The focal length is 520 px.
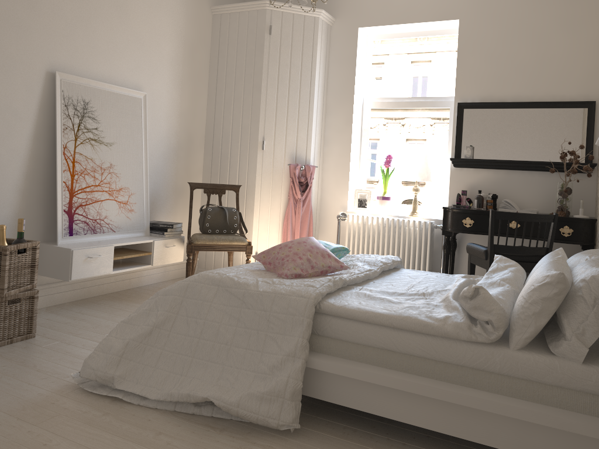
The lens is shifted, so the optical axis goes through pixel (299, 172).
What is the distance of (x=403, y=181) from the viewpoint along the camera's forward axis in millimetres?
5011

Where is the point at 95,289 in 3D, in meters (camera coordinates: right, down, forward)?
(-1.54, 0.88, 3.89)

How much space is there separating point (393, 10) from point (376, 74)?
0.65 meters

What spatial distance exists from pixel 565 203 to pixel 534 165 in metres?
0.44

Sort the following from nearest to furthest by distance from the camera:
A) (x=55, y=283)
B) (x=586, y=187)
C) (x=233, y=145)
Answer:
(x=55, y=283)
(x=586, y=187)
(x=233, y=145)

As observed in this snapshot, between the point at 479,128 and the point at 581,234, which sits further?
the point at 479,128

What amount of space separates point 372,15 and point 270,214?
213 cm

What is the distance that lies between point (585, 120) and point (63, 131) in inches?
154

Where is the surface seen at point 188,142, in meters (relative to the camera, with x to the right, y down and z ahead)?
(-1.03, -0.27, 4.79)

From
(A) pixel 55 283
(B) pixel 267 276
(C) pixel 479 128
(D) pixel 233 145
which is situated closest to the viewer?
(B) pixel 267 276

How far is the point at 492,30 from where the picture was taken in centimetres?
445

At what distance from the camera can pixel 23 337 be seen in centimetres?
284

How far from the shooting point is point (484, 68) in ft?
14.6

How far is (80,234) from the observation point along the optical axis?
3579 mm

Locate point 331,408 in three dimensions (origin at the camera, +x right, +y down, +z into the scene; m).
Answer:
(0.14, 1.02, 2.24)

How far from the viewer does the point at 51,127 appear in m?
3.50

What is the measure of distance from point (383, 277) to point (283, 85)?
8.20ft

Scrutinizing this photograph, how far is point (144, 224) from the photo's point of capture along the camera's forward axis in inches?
163

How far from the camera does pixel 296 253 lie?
2541 millimetres

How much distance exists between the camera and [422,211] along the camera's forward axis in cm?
490

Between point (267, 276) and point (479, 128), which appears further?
point (479, 128)

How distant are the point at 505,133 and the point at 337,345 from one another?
2.96 m

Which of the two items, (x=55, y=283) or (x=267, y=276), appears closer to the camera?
(x=267, y=276)
